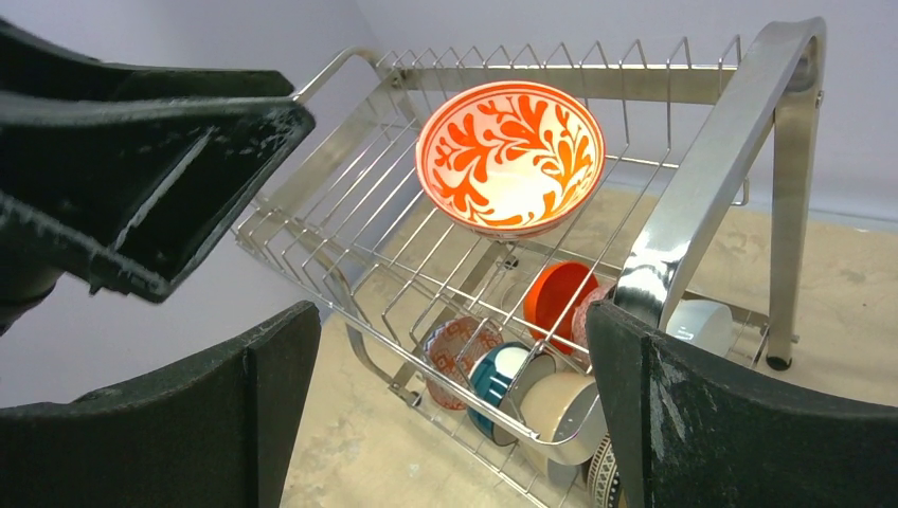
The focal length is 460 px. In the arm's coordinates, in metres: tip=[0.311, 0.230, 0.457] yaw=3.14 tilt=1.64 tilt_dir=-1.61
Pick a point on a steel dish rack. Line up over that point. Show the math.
Steel dish rack: pixel (701, 196)
Where the gripper would land: below the image
Error right in the image ≈ 0.089 m
Error up in the image ≈ 0.044 m
Image right, in the arm's axes = (cos(yaw), sin(yaw)) = (cos(3.14), sin(3.14)) = (-1.000, 0.002)
Image up, in the arm's axes = (-sin(yaw), cos(yaw)) = (-0.002, -1.000)
Move = error right * image right + error up * image up = 0.089 * (-1.000, 0.002) + 0.044 * (-0.002, -1.000) = (-0.089, -0.044) m
Goal = tip + move = (0.311, 0.230) + (-0.089, -0.044) = (0.222, 0.186) m
Distance to move = sqrt((-0.089)^2 + (-0.044)^2) = 0.099 m
Already lined up (within 0.02 m)? 0.099 >= 0.02, so no
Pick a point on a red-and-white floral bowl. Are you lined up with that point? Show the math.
Red-and-white floral bowl: pixel (512, 153)
Where the gripper would land: below the image
Error right in the image ≈ 0.010 m
Error up in the image ≈ 0.175 m
Image right, in the arm's axes = (cos(yaw), sin(yaw)) = (cos(3.14), sin(3.14)) = (-1.000, 0.002)
Image up, in the arm's axes = (-sin(yaw), cos(yaw)) = (-0.002, -1.000)
Move = error right * image right + error up * image up = 0.010 * (-1.000, 0.002) + 0.175 * (-0.002, -1.000) = (-0.010, -0.175) m
Goal = tip + move = (0.311, 0.230) + (-0.010, -0.175) = (0.301, 0.055) m
Distance to move = sqrt((-0.010)^2 + (-0.175)^2) = 0.175 m
Lined up (within 0.02 m)? 0.175 >= 0.02, so no
